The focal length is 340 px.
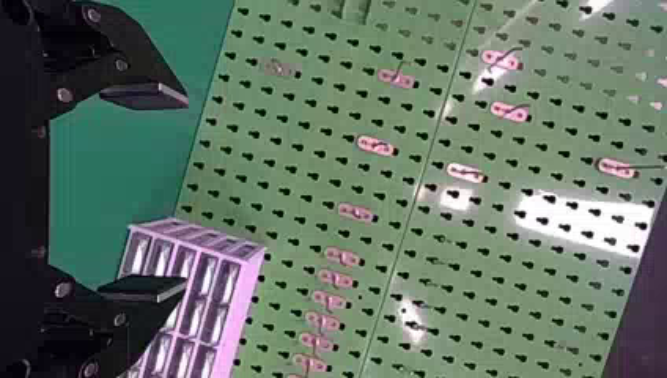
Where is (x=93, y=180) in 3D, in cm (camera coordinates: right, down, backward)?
(-34.4, -1.6, -48.5)

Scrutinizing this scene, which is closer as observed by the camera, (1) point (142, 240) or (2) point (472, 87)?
(1) point (142, 240)

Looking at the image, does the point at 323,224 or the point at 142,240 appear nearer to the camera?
the point at 142,240

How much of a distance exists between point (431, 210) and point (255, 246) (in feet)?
1.260

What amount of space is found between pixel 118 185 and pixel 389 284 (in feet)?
1.800

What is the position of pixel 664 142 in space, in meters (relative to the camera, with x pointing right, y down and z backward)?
(0.695, -0.102, -0.706)

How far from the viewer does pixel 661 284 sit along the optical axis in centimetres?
97.8

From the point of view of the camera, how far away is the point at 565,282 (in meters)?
0.723

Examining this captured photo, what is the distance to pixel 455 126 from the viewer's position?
2.373 ft

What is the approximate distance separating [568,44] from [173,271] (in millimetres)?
907

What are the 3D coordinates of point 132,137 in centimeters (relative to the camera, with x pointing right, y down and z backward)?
(-32.1, -8.6, -54.2)

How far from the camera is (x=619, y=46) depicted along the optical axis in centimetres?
70.5

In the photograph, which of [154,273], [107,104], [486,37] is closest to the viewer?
[107,104]

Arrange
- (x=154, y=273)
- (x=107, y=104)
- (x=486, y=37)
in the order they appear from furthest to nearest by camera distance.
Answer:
(x=486, y=37)
(x=154, y=273)
(x=107, y=104)

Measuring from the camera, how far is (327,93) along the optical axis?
0.733 meters

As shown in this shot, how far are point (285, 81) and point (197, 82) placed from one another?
0.180 metres

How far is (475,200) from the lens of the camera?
742mm

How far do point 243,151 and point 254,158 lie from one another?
2.8 cm

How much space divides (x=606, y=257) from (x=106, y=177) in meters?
0.963

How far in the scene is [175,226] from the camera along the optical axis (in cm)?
68.5

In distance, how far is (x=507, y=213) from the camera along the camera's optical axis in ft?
2.373

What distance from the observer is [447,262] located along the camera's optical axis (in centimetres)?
73.2

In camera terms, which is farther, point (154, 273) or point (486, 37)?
point (486, 37)
